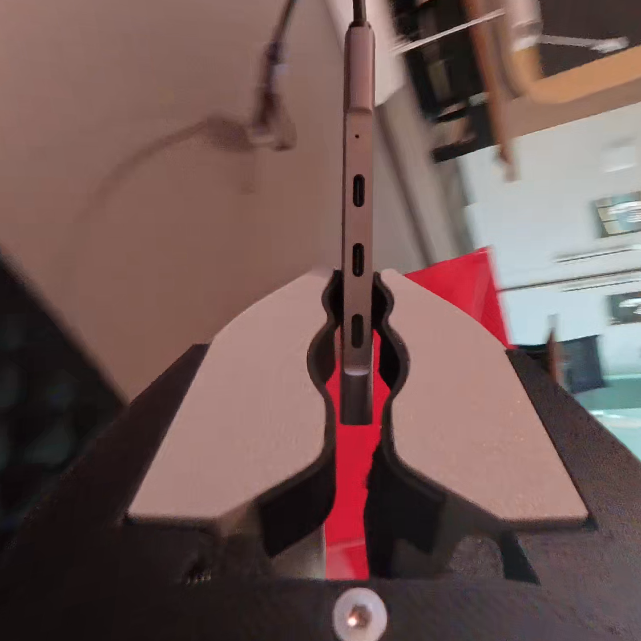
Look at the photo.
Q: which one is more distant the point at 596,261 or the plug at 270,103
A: The point at 596,261 is further away.
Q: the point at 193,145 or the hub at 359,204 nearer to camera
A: Should be the hub at 359,204.
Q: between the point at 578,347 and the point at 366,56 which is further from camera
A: the point at 578,347
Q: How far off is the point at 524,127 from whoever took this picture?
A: The depth is 432.4 cm.
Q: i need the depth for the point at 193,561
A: Close to 6.2 cm.
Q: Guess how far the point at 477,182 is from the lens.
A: Maybe 461.7 cm.
